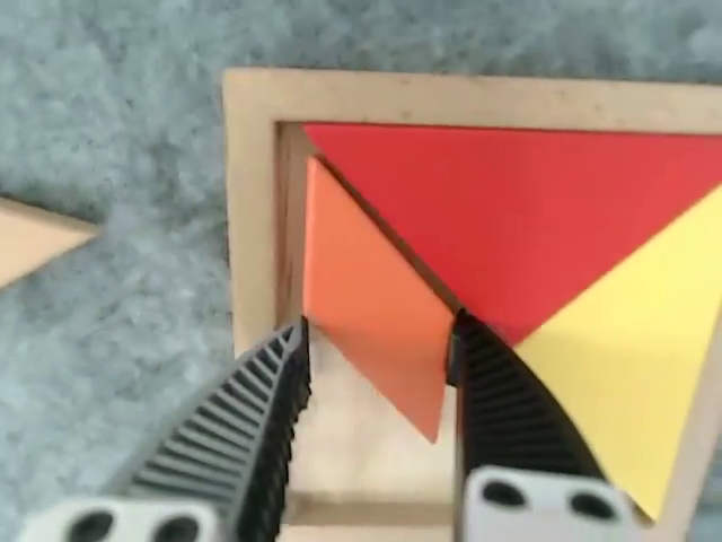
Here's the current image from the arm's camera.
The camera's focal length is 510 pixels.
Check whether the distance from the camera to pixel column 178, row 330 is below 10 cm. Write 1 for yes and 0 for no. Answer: 0
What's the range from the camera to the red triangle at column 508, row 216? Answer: Close to 11.2 cm.
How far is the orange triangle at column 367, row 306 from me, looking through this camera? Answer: I'd say 12.0 cm.
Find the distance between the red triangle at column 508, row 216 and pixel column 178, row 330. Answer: 8.3 cm or so.
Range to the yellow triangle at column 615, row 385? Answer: Approximately 12.7 cm.
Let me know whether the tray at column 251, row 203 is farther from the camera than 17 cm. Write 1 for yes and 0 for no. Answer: 0
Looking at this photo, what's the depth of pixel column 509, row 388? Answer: Maybe 9.8 cm.
